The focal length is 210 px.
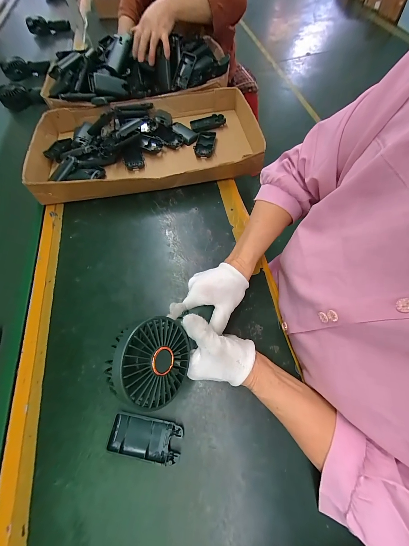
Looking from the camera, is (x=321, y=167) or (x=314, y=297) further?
(x=321, y=167)

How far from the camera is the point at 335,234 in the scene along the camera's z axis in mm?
246

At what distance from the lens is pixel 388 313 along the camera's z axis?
18.5 centimetres

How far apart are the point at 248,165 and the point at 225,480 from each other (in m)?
0.535

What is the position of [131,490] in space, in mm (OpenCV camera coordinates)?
(-90, 266, 262)

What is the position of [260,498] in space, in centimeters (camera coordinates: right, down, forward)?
(6.7, 26.8, 25.5)

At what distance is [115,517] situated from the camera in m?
0.251

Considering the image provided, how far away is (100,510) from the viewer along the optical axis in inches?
10.01

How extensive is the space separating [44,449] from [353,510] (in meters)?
0.363

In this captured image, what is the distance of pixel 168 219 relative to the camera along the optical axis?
45.5 cm

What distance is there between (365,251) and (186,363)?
8.80 inches

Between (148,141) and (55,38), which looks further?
(55,38)

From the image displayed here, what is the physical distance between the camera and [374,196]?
0.682 feet

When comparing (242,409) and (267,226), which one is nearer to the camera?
(242,409)

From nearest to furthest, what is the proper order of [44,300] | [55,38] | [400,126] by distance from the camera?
[400,126] < [44,300] < [55,38]

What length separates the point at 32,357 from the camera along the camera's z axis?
0.338m

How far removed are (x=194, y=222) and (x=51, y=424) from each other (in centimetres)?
39.8

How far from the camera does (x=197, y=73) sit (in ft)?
2.005

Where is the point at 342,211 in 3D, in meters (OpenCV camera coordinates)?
(0.153, -0.068, 0.236)

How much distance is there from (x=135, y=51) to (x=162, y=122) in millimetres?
222

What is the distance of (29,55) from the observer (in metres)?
1.000

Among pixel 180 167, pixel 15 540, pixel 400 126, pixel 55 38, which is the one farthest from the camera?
pixel 55 38

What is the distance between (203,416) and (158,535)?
0.406 feet
